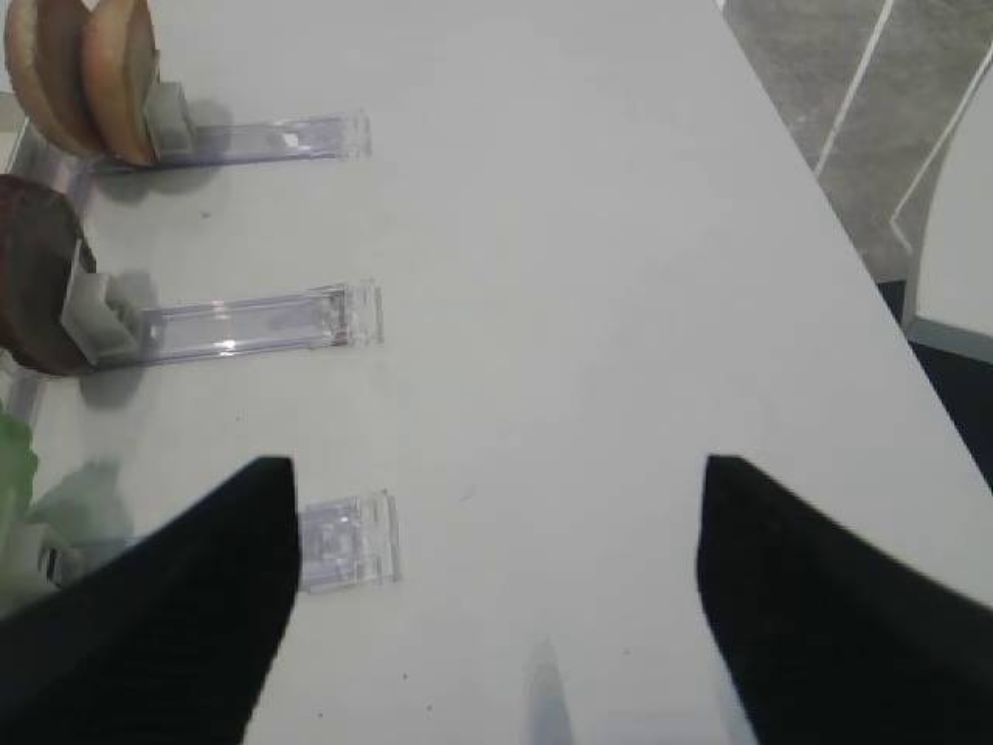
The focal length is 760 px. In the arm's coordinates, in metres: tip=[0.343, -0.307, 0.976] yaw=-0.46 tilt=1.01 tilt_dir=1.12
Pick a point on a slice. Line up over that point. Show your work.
Slice: pixel (42, 31)
Going straight down, the gripper lands at: (498, 723)
Gap right in the picture ≈ -0.193 m
Gap up in the picture ≈ 0.247 m
Picture right, in the arm's axes = (cos(yaw), sin(yaw)) = (cos(-0.46), sin(-0.46)) = (0.896, -0.444)
Picture up, in the arm's axes = (-sin(yaw), cos(yaw)) = (0.444, 0.896)
Move = gap right · picture right + gap up · picture up = -0.193 · (0.896, -0.444) + 0.247 · (0.444, 0.896) = (-0.063, 0.307) m
New position = tip + move = (0.343, -0.307) + (-0.063, 0.307) = (0.280, 0.000) m
Length of the move = √((-0.063)² + 0.307²) = 0.313 m
Already lined up (within 0.02 m)? 0.313 ≥ 0.02, so no
